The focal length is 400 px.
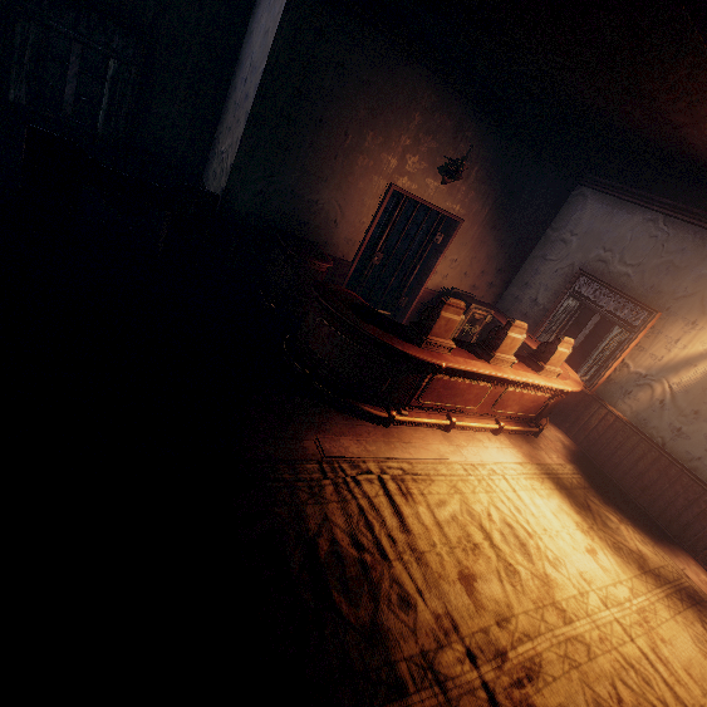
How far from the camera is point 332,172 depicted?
18.5ft

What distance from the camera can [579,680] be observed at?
9.88 feet

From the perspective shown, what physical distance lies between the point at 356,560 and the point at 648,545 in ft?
14.2

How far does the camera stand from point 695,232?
5.82m

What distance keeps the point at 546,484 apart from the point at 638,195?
5.04 meters

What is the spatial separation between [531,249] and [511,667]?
719cm

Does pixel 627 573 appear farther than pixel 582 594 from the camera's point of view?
Yes

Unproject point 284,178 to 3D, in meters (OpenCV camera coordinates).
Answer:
(-0.95, -2.42, 5.46)

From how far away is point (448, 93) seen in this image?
18.3 feet

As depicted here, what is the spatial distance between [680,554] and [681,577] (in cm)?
62

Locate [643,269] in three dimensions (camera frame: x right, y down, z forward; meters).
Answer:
(4.69, -1.37, 6.34)

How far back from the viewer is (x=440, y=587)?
10.3 ft

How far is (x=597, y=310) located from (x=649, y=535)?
3474mm

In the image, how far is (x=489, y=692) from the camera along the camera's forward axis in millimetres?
2639

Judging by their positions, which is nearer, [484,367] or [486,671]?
[486,671]

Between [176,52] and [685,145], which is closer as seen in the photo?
[685,145]

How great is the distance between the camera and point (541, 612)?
3.38 meters

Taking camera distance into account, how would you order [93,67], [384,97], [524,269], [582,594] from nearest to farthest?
[582,594]
[384,97]
[524,269]
[93,67]

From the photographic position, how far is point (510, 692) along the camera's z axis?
2.70m

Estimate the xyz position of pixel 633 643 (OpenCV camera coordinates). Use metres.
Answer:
(2.43, 2.51, 3.56)

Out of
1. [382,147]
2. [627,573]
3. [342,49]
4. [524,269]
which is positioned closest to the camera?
[627,573]

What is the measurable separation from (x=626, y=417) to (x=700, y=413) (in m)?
0.94

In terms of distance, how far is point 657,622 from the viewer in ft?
12.9
